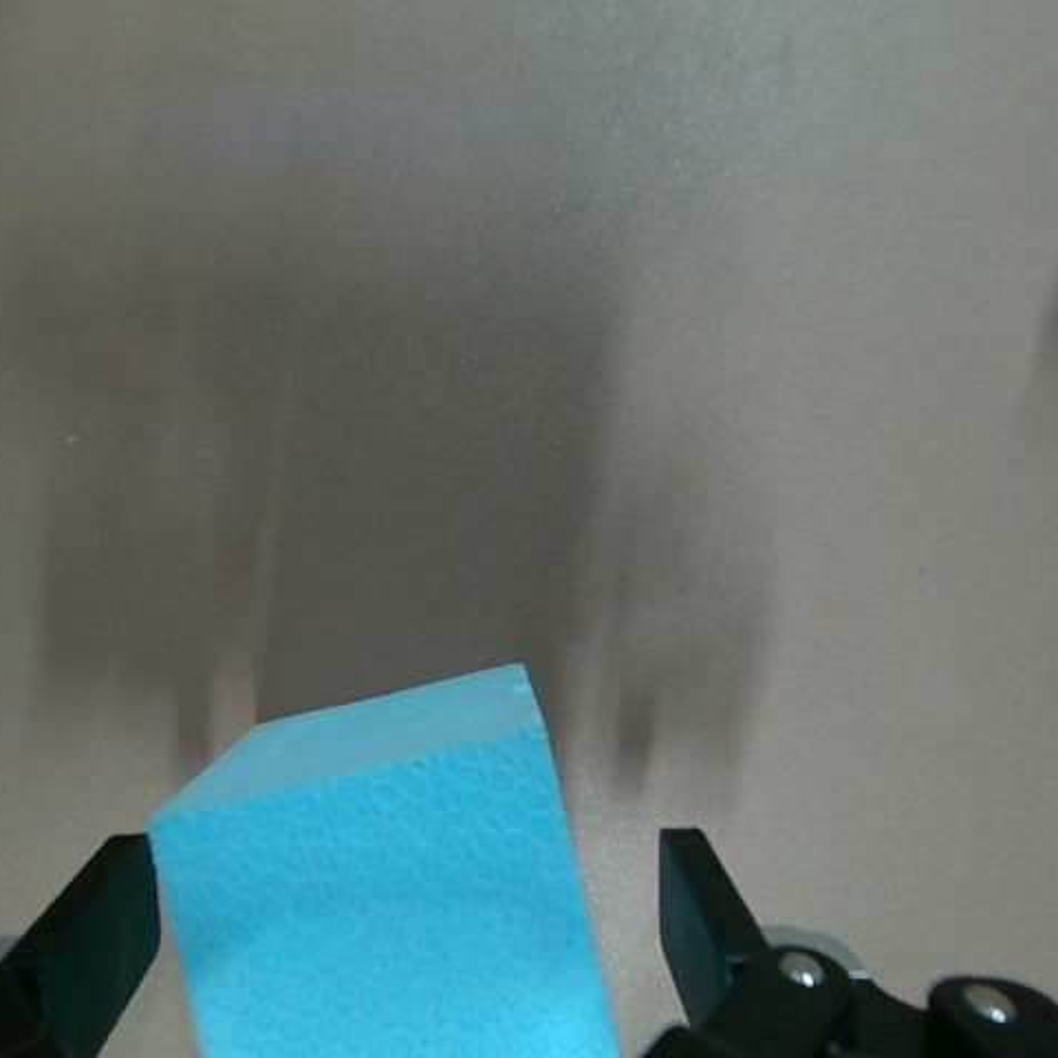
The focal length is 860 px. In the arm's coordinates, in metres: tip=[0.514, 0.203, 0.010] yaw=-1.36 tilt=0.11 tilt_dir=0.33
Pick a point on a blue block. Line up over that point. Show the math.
Blue block: at (369, 871)
Going straight down, the gripper lands at: (409, 843)
Gap right in the image: about -0.002 m
Gap up in the image: about 0.014 m, after correcting for the viewing angle (in raw pixels, the point is below the landing spot)
Image right, in the arm's axes = (cos(yaw), sin(yaw)) = (cos(-1.36), sin(-1.36)) = (0.209, -0.978)
Image up, in the arm's axes = (-sin(yaw), cos(yaw)) = (0.978, 0.209)
Move = gap right * image right + gap up * image up = -0.002 * (0.209, -0.978) + 0.014 * (0.978, 0.209) = (0.013, 0.005) m
Target = tip + move = (0.514, 0.203) + (0.013, 0.005) = (0.527, 0.208) m
Distance to move = sqrt(0.013^2 + 0.005^2) = 0.014 m
Lined up before the move (within 0.02 m)? 0.014 < 0.02, so yes
